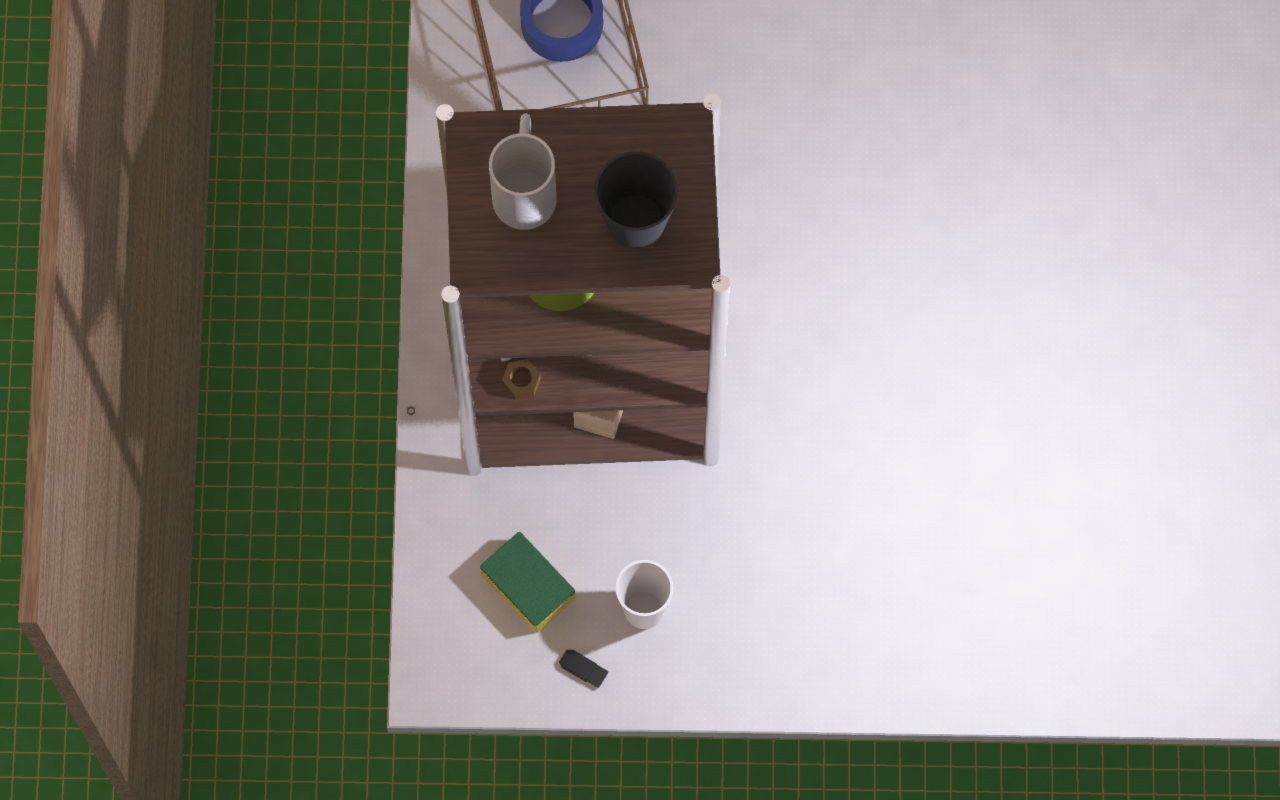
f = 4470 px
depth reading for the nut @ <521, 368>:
5.09m.
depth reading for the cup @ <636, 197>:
4.68m.
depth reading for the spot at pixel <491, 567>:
5.24m.
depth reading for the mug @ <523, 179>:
4.68m.
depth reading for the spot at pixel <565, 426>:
5.31m.
